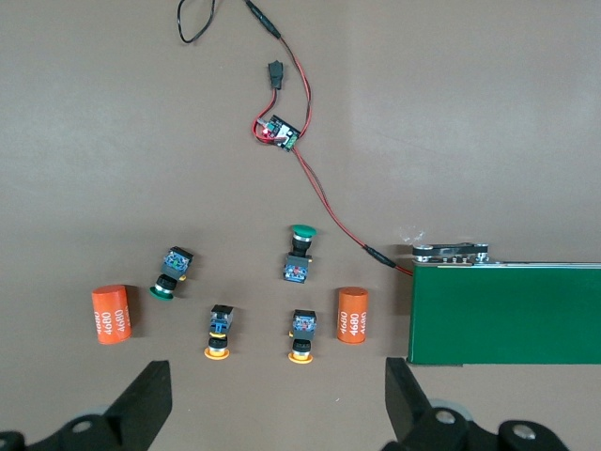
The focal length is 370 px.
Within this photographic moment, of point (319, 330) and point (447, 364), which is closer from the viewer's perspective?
point (447, 364)

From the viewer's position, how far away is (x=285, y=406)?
619 mm

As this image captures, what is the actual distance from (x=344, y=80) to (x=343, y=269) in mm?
291

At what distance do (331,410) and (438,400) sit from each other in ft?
0.601

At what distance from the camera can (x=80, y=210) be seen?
563 mm

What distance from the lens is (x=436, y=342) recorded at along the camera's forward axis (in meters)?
0.536

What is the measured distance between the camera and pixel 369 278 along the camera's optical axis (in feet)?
1.937

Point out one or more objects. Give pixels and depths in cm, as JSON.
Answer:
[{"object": "green buttons", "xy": [170, 273], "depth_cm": 55.2}, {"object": "yellow buttons", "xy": [219, 332], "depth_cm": 55.9}, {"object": "cylinders", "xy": [111, 313], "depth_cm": 54.7}]

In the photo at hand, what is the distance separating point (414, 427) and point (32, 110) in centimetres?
66.0

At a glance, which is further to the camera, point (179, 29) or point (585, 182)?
point (585, 182)

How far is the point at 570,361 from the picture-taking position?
1.758 feet

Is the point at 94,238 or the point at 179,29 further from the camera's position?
the point at 94,238

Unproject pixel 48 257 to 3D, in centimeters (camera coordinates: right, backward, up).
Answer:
(-40.5, -57.3, -4.5)

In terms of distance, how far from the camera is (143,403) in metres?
0.123

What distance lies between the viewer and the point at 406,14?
532mm

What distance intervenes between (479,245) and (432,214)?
3.27 inches

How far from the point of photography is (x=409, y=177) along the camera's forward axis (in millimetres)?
567

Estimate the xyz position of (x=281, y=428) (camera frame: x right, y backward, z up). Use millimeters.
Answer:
(-38, -624, -343)
